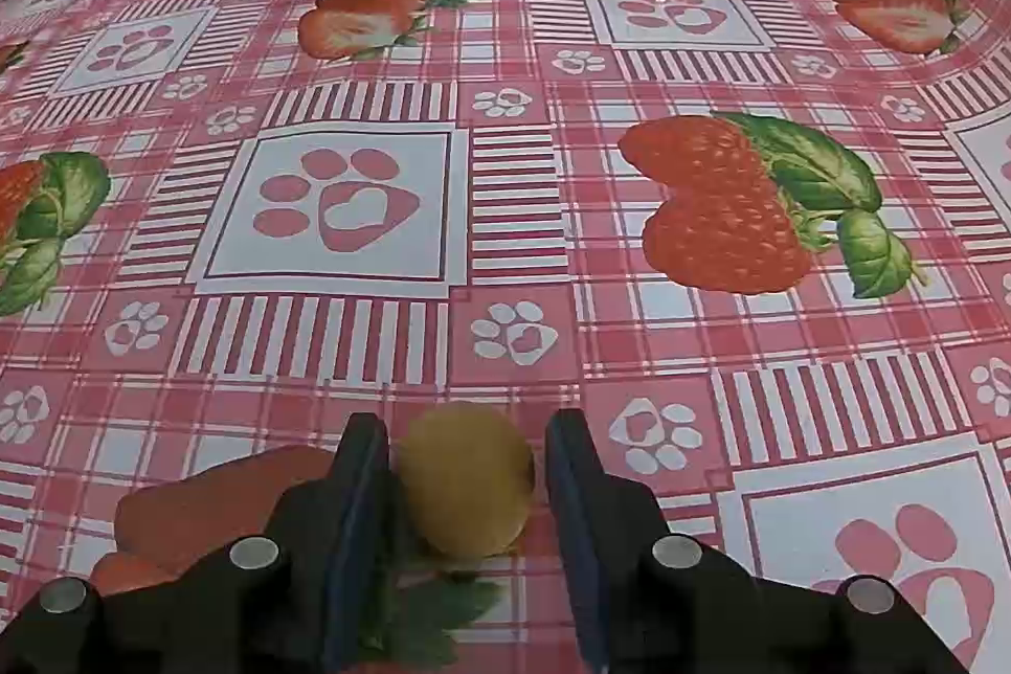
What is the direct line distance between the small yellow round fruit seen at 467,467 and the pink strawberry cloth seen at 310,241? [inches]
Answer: 3.5 inches.
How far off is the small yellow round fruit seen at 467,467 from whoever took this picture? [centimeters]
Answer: 10.6 centimeters.
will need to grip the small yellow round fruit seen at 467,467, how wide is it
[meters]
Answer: 0.023 meters.
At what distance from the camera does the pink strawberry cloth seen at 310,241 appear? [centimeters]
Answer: 17.2 centimeters.
